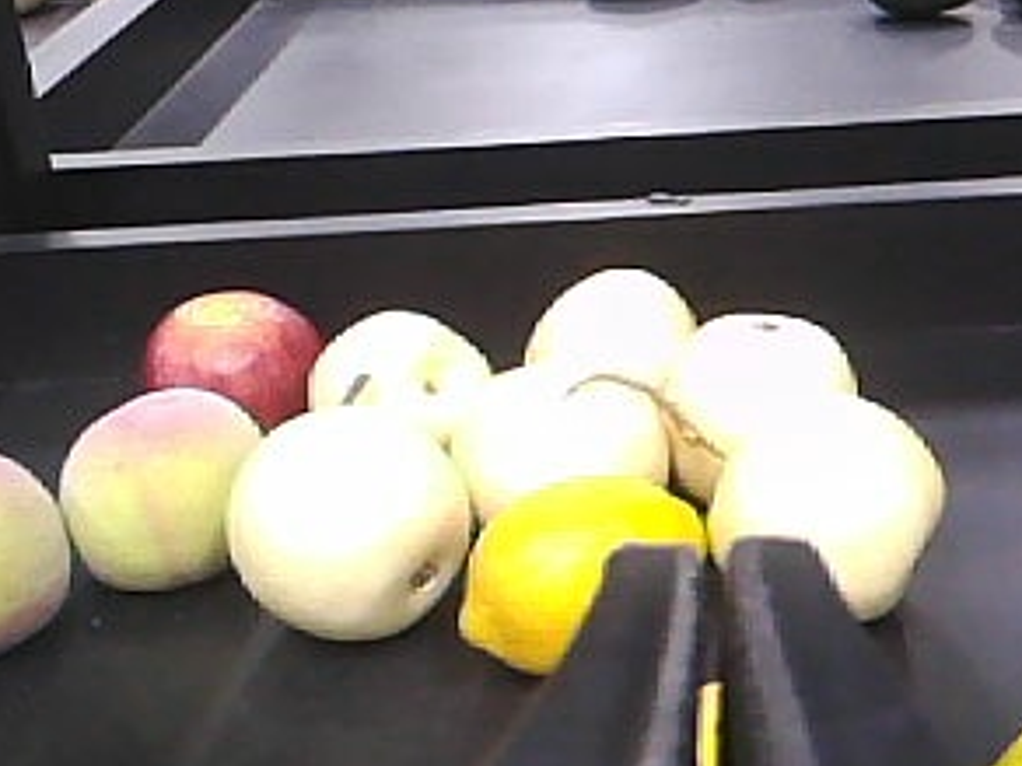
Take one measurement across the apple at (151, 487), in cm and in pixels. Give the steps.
Real size ≈ 7.8 cm
Edges: (124, 590), (178, 391)
Size in pixels = sqrt((178 - 124)^2 + (590 - 391)^2) = 206 px
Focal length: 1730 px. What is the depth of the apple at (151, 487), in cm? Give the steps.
Distance = focal length * real size / size in pixels = 1730 * 7.8 / 206 = 65.5 cm
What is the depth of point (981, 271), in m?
0.84
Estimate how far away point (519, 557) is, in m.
0.59
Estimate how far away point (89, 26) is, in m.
1.23
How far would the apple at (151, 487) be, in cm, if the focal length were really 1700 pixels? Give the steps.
Distance = focal length * real size / size in pixels = 1700 * 7.8 / 206 = 64.4 cm
